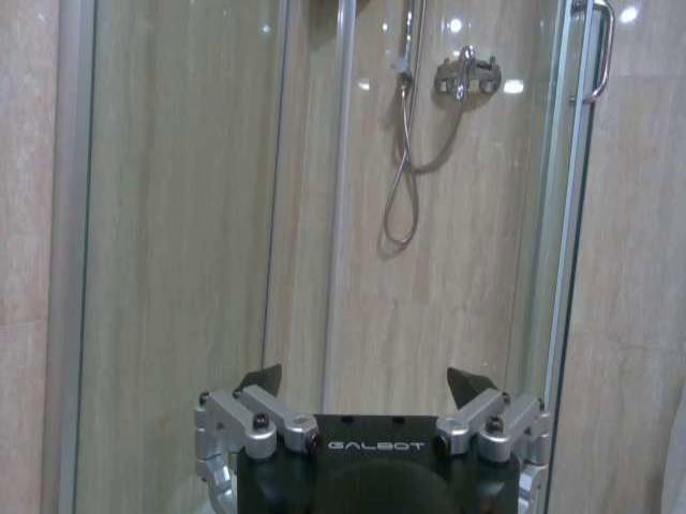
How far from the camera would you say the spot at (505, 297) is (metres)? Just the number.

1.17

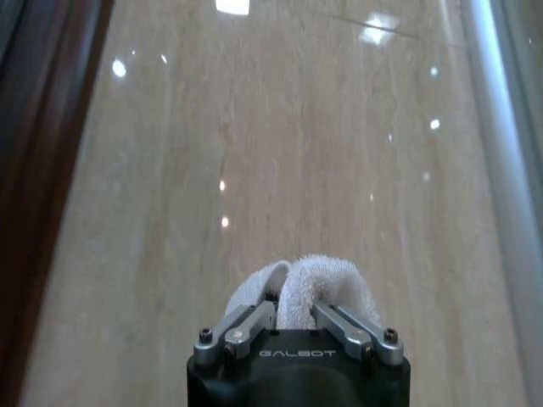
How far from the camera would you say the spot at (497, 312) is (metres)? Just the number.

0.33

